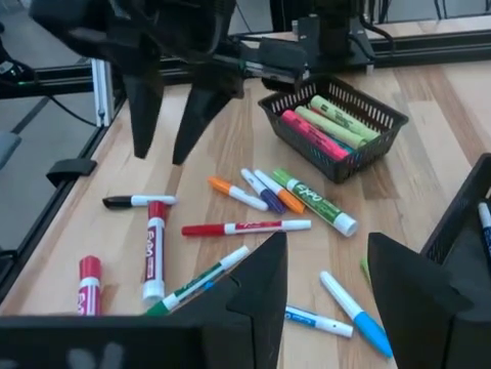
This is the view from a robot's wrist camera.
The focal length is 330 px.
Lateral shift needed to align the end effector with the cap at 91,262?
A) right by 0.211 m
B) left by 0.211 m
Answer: B
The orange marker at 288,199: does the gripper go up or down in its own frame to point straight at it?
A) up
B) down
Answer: B
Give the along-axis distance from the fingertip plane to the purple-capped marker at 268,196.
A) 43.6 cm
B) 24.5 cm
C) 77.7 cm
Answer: B
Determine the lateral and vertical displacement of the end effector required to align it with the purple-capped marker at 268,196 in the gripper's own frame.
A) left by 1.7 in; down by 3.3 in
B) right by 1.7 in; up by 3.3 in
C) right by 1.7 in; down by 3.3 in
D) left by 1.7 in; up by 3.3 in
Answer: A
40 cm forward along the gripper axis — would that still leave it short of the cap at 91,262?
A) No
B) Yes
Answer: A
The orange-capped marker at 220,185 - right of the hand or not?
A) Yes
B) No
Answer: B
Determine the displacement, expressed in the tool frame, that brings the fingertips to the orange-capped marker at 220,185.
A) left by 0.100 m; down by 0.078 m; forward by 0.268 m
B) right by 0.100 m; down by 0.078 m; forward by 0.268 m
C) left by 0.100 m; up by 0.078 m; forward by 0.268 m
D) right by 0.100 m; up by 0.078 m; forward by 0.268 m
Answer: A
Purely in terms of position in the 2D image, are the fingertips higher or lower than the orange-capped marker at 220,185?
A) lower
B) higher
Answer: A
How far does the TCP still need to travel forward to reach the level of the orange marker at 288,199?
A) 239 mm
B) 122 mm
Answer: A
